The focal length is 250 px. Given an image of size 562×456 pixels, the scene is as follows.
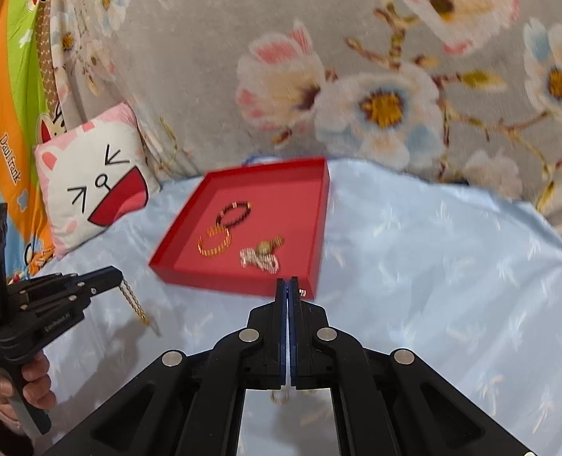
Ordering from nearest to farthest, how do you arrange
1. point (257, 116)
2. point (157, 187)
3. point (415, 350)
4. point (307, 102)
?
1. point (415, 350)
2. point (307, 102)
3. point (257, 116)
4. point (157, 187)

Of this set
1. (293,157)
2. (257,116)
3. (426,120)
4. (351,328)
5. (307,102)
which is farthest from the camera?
(293,157)

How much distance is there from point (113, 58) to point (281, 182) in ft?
1.797

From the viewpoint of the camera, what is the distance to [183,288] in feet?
1.116

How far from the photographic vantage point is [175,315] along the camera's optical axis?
0.993ft

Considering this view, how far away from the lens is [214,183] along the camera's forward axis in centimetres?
49.7

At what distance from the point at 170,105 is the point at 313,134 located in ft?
1.084

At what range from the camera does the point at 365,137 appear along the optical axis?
373 millimetres

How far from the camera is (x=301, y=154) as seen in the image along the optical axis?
0.460 m

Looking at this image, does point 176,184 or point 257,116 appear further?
point 176,184

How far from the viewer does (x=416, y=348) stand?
0.207 m

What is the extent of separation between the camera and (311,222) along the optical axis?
375 mm

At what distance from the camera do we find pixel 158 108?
0.480m

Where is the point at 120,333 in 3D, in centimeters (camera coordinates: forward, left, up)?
(28.2, 23.7, -15.6)

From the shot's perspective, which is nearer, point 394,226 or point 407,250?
point 407,250

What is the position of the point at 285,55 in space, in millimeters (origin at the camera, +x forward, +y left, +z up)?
(307, -5, 263)

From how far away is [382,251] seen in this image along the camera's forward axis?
1.014 ft

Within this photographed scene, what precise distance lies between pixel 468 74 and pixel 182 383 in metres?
0.412

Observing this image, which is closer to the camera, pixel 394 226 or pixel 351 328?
pixel 351 328

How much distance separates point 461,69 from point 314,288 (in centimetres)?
36.0

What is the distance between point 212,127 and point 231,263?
0.305 m

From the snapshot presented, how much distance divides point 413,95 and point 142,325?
1.682 ft

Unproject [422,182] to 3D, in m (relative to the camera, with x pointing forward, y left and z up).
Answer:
(0.349, -0.231, 0.074)
